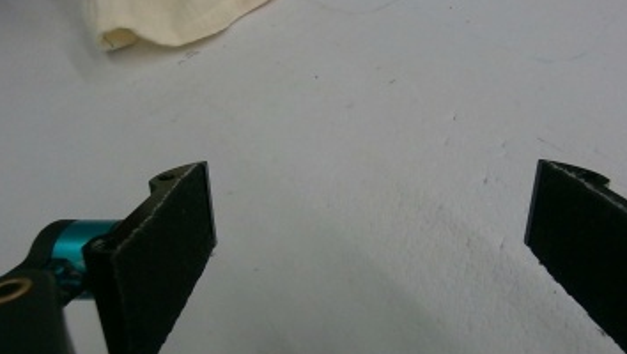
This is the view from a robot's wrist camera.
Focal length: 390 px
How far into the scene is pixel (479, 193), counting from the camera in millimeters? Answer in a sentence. Its depth is about 169 millimeters.
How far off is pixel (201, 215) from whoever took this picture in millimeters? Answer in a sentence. That's 97 millimeters.
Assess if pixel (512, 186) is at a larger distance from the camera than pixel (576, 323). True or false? true
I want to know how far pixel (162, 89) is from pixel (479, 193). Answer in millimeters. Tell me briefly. About 180 millimeters, straight-line.
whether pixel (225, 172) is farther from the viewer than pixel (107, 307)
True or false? true
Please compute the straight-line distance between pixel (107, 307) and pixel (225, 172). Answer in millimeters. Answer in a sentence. That's roughly 121 millimeters.
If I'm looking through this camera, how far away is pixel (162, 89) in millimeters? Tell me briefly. Around 224 millimeters.
